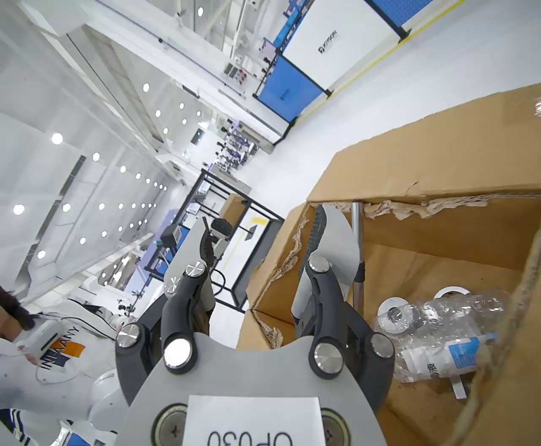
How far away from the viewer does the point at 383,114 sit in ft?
5.739

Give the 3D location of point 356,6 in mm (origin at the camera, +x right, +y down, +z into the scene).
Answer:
(1140, -2449, 2123)

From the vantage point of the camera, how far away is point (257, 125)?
4.354m

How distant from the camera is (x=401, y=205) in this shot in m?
0.219

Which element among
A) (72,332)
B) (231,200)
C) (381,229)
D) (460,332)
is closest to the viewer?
(460,332)

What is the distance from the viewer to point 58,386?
16.26 inches

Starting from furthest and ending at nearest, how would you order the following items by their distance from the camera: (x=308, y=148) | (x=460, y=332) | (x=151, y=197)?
(x=151, y=197)
(x=308, y=148)
(x=460, y=332)

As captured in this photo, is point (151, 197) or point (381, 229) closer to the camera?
point (381, 229)

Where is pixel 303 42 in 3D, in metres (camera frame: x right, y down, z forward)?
(0.652, -2.592, 2.869)

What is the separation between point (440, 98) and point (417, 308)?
1.694 meters

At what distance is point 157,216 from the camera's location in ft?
21.517

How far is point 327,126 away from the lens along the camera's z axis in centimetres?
280.4

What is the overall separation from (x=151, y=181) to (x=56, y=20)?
4.345m

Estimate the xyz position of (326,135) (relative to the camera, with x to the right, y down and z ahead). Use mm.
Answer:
(882, -1067, 2650)

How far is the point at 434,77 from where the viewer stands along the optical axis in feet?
4.456

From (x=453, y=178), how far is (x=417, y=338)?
0.564 feet

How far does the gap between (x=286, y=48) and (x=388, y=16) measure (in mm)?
1543

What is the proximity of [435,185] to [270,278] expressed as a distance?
0.282m

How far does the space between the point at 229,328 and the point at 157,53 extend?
4362 mm

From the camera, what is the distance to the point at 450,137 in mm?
182

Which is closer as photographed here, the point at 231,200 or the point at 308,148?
the point at 231,200

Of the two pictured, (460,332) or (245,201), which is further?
(245,201)

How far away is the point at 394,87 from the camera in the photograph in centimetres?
177.4
